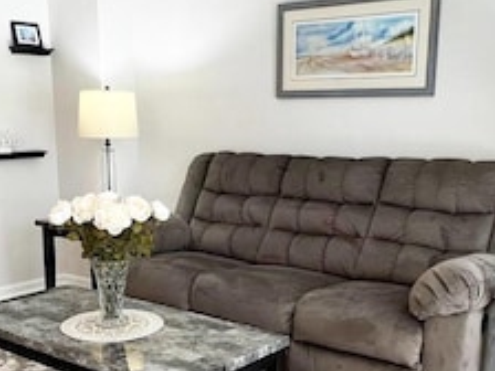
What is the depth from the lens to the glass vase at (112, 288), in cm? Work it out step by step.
Edge pixels: (111, 259), (107, 327)
True size across the view ≈ 24.6 cm
Apparent size = √((111 − 107)² + (327 − 259)²) = 68 px
Focal length ≈ 690 px
Depth = focal length × true size / apparent size = 690 × 24.6 / 68 = 249.6 cm
